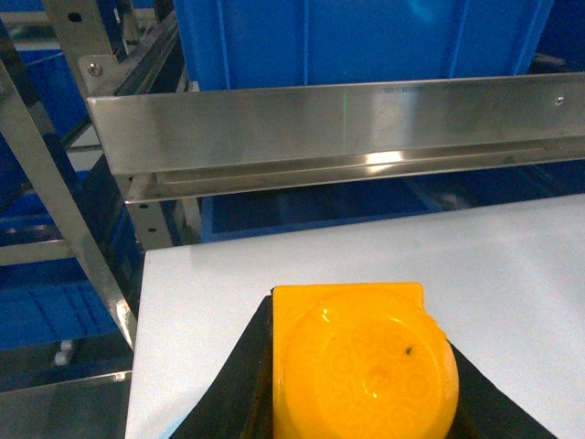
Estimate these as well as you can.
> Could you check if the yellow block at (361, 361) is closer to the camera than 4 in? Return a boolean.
True
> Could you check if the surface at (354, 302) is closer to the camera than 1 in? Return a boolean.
False
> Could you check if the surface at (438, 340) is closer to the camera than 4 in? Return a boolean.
True
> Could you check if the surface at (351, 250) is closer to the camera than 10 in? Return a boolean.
False
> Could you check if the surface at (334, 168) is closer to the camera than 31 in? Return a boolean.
True
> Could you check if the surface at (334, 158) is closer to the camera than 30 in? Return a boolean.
True
